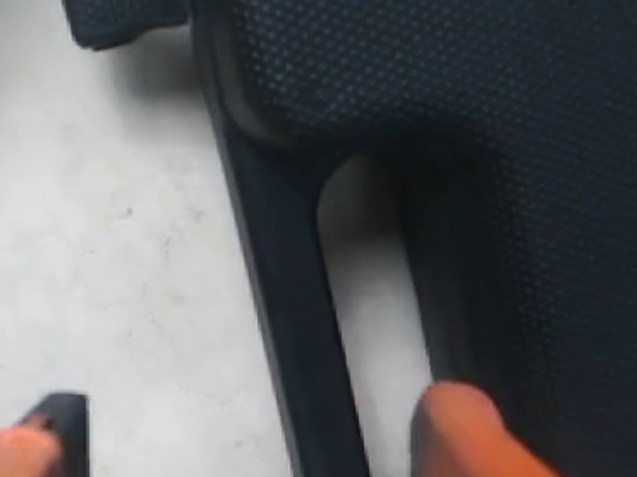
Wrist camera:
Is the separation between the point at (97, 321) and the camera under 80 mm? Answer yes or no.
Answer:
No
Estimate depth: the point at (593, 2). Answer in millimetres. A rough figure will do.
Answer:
148 mm
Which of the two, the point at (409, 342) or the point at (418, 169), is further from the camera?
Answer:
The point at (409, 342)
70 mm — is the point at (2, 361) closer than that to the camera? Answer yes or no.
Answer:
No
